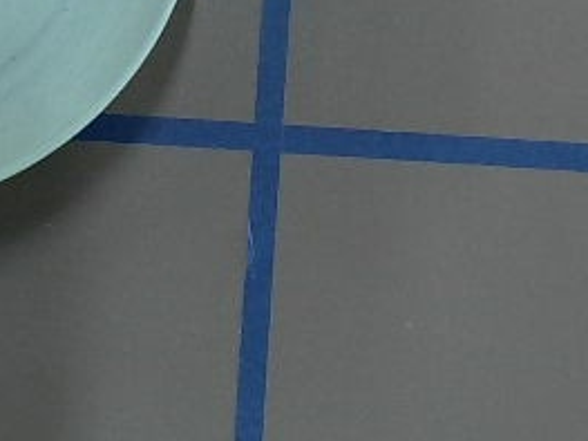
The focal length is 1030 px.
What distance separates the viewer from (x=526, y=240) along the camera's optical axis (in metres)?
0.39

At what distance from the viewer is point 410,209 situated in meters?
0.38

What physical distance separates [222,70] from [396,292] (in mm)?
102

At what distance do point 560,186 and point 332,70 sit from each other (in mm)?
93

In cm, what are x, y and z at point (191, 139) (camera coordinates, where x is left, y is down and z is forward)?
(3.7, -2.9, 37.1)

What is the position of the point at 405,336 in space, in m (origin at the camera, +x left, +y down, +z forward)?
(-0.040, 0.042, 0.378)

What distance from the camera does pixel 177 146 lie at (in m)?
0.37

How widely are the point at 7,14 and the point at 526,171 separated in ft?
0.64

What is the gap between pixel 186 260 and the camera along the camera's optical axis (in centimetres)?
36.9

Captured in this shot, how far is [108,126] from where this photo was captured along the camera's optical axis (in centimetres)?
36.7

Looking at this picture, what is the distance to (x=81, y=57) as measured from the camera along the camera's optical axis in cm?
35.3

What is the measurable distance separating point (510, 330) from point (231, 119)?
4.96 inches

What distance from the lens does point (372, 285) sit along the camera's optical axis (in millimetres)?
377

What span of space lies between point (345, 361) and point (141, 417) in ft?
0.25

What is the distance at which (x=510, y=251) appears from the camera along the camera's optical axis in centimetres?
38.4

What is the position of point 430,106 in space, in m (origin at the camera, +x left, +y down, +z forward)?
(-0.049, -0.041, 0.382)

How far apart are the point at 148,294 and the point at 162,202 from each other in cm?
3.3

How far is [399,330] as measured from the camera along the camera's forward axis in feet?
1.24
